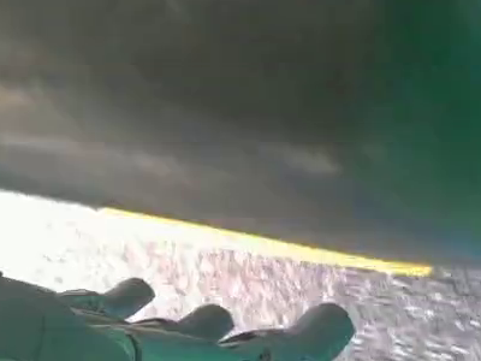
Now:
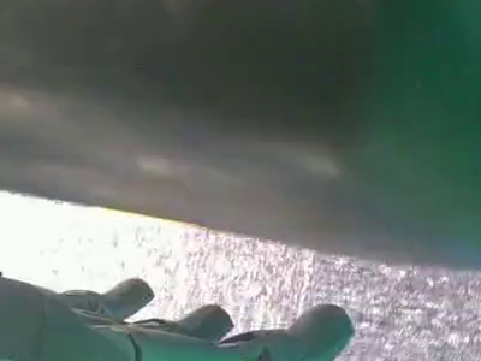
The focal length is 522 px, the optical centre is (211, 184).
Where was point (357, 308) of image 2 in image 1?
hidden
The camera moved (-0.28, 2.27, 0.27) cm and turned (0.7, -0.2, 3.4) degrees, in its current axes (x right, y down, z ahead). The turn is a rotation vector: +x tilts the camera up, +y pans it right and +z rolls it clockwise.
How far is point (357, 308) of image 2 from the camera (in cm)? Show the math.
In image 1: hidden, so can't triangulate
Depth by eye ≈ 29.4 cm
